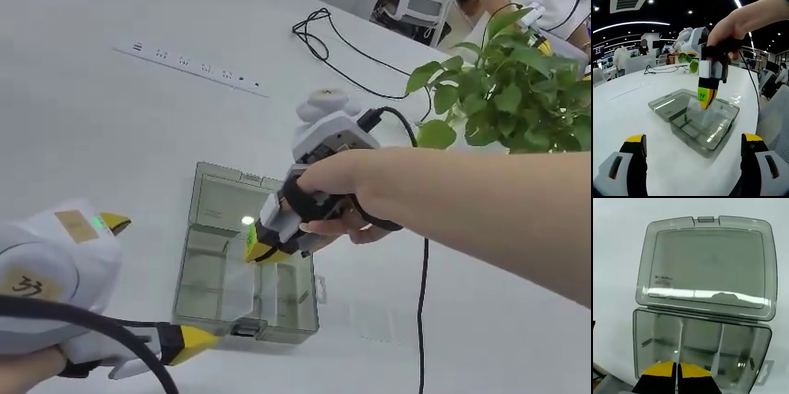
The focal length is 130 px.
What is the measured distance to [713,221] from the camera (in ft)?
0.446

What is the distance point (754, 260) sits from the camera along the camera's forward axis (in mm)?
129

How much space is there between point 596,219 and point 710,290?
35.9 cm

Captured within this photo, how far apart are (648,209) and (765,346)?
0.892 feet

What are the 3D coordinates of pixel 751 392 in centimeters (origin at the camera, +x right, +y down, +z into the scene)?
(10.6, 15.4, 15.0)

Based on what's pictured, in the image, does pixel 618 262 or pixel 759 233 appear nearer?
pixel 759 233

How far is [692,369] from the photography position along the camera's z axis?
0.307 ft

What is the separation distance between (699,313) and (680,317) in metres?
0.049

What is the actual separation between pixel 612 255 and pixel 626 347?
18.2 centimetres

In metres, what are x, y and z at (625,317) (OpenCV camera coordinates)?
(-0.116, 0.037, 0.206)

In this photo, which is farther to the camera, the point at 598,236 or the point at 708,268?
the point at 598,236

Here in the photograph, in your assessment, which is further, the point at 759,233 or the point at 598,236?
the point at 598,236

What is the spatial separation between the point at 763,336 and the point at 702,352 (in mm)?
92

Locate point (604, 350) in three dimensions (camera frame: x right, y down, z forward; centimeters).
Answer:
(-19.9, 12.6, 23.0)

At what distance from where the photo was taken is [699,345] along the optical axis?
0.171 metres

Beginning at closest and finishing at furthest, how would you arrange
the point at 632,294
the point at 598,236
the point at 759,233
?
1. the point at 759,233
2. the point at 632,294
3. the point at 598,236

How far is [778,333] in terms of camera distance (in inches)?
5.63

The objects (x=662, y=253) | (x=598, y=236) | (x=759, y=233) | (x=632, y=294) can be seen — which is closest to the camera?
(x=759, y=233)

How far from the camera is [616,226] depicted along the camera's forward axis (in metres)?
0.211

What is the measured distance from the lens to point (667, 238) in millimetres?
153

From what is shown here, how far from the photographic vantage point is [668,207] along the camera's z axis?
0.591 ft

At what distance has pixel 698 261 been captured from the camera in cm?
14.5

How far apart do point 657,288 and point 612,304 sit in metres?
0.128
